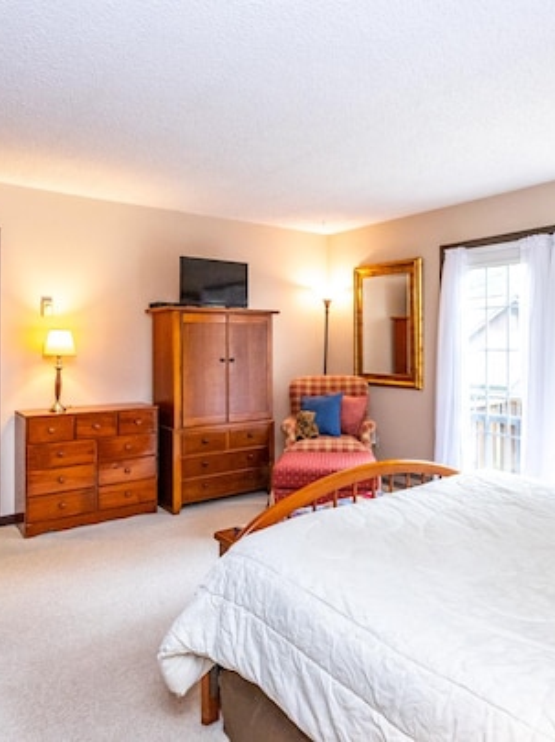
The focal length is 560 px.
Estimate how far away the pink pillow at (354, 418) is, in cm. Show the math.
Edges: (357, 395), (355, 437)
Physical span ≈ 36.0 cm
Apparent span = √((357 − 355)² + (437 − 395)²) = 42 px
Distance from the camera = focal length × physical span ÷ apparent span = 560 × 36.0 ÷ 42 = 480.0 cm
